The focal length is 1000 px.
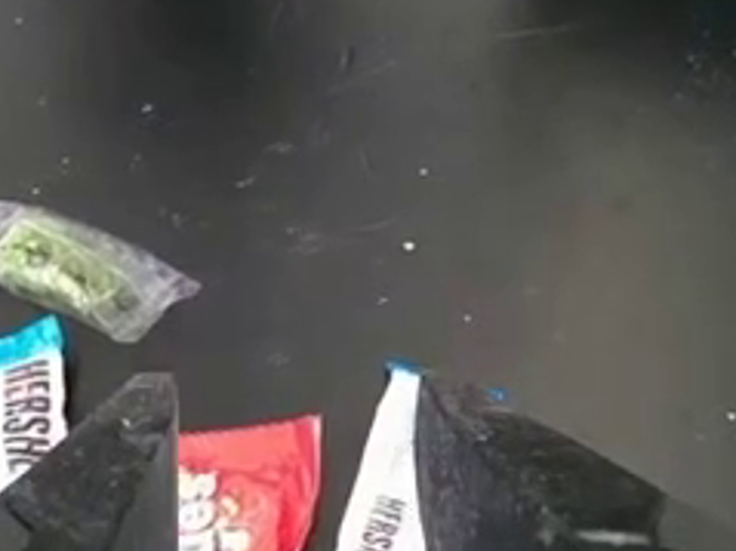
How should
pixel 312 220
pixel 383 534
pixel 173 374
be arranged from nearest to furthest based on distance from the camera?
pixel 383 534 < pixel 173 374 < pixel 312 220

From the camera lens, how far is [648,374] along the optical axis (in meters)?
0.310

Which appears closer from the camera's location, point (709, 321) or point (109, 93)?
point (709, 321)

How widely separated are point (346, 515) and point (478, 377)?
5.9 cm

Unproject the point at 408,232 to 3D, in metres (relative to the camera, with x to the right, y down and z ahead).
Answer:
(0.012, -0.014, 0.332)

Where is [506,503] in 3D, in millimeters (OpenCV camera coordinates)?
(11, 18, 83)

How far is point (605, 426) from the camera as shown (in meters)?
0.303

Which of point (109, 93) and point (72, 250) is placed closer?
point (72, 250)

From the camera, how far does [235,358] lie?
308mm

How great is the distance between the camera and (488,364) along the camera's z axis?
1.018ft

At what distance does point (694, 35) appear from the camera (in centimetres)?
37.4

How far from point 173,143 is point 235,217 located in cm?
3.9

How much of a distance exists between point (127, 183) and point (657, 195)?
0.175m

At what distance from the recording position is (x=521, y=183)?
1.123ft

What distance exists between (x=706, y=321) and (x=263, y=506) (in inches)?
5.73

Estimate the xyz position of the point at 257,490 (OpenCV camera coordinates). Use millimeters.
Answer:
(-31, 60, 276)

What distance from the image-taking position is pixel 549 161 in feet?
1.137

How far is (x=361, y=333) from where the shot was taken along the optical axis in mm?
314

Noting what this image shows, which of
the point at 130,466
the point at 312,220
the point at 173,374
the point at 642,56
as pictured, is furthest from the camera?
the point at 642,56

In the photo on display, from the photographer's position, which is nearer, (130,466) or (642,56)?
(130,466)

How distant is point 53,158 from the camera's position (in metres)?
0.343

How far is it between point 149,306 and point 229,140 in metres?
0.071

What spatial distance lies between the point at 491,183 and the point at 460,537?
25.6 cm
